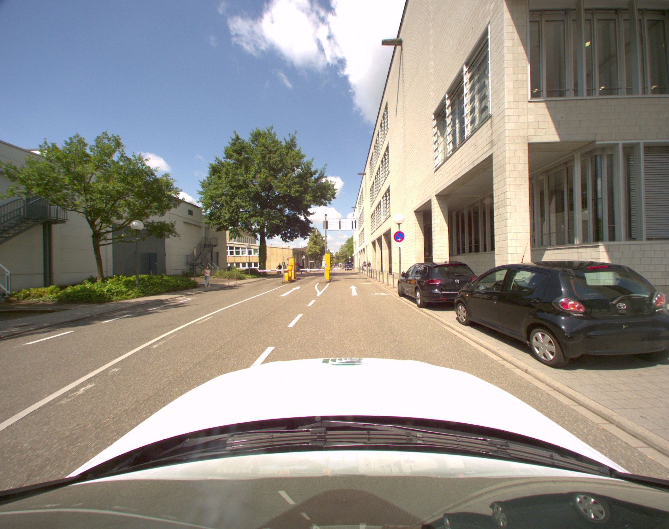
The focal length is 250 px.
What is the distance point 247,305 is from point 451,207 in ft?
43.5

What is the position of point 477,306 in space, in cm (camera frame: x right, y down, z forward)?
(290, 91, 525)

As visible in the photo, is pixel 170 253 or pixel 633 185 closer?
pixel 633 185

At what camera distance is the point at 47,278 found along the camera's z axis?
14.1 metres

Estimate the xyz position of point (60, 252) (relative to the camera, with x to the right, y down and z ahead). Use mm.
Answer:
(-17211, -617, 15439)

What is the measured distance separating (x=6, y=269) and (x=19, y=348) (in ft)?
43.7

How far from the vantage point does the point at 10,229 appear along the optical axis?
42.9 ft

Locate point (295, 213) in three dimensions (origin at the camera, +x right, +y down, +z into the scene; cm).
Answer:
(-680, -751, 3879)

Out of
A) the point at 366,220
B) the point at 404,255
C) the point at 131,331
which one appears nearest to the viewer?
the point at 131,331

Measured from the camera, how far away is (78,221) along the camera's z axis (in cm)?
1666

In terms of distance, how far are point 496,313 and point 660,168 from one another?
329 inches

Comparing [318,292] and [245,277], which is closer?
[318,292]

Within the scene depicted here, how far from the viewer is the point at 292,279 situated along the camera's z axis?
73.6ft

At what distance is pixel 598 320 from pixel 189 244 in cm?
3282

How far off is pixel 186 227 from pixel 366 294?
25088 mm

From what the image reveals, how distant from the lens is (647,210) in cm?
761

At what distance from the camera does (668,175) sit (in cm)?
766

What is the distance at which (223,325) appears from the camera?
6.37m

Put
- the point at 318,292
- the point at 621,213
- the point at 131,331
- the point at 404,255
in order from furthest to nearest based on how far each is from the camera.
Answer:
the point at 404,255 → the point at 318,292 → the point at 621,213 → the point at 131,331

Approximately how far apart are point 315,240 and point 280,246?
14774mm

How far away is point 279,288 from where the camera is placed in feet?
54.4

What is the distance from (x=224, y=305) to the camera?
953 cm

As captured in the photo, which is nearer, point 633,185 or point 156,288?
point 633,185
